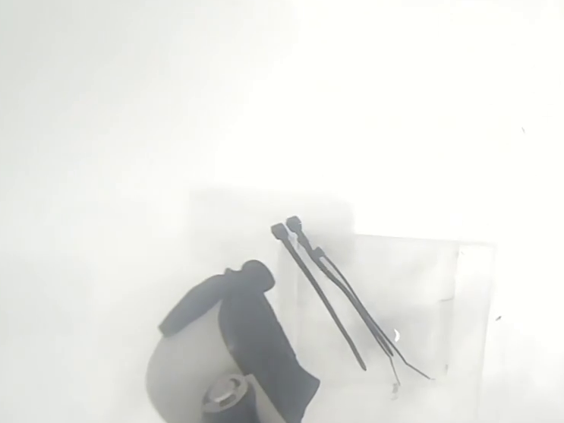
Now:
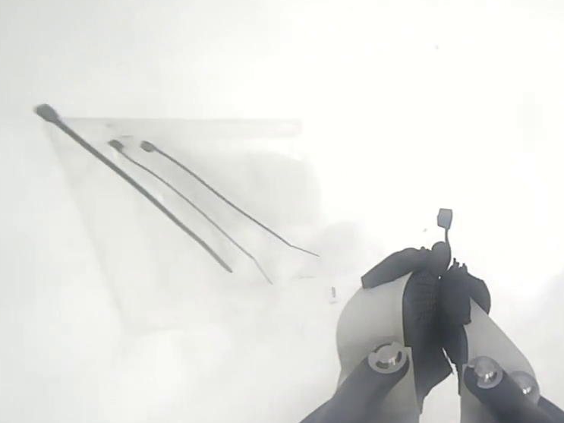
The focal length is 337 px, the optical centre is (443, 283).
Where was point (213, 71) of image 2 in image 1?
[296, 157]
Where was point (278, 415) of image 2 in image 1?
out of view
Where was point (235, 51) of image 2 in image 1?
[320, 136]
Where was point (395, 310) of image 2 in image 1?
out of view
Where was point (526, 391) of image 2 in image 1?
moved
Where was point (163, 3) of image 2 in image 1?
[255, 92]
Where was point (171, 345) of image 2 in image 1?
out of view
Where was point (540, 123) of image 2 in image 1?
out of view
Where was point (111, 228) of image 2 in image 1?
hidden
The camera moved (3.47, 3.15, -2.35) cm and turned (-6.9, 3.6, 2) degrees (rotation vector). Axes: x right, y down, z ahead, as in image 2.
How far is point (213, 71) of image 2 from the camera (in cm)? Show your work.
Match in image 1: (296, 157)
Lens distortion: small
Corrected for the turn = (296, 157) rotated by (6.9, -3.6, -2) degrees = (255, 110)
Disparity in x = 255 - 213 = 42 px
Pixels from centre = 255 - 443 = -188 px
Depth = (focal length · move right - pixels from centre · move ahead) / disparity = (337 · 3.47 - (-188) · (-2.35)) / 42 = (1169.39 - 441.8) / 42 = 727.59 / 42 = 17.3 cm
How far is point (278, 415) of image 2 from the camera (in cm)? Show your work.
Match in image 1: out of view, so can't triangulate
Depth ≈ 23.9 cm
